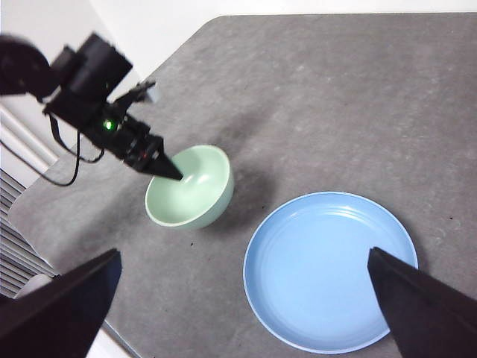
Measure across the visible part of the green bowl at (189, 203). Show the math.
True size ~ 13.7 cm
Edges: (159, 224), (226, 155)
Apparent size = sqrt((226 - 159)**2 + (224 - 155)**2) = 96 px
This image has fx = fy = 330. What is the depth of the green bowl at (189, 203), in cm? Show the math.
Depth = focal length * true size / apparent size = 330 * 13.7 / 96 = 47.1 cm
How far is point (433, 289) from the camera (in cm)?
8.9
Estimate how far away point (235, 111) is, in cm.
67.8
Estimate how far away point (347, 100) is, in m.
0.588
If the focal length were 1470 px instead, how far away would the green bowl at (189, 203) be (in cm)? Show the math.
Depth = focal length * true size / apparent size = 1470 * 13.7 / 96 = 209.8 cm
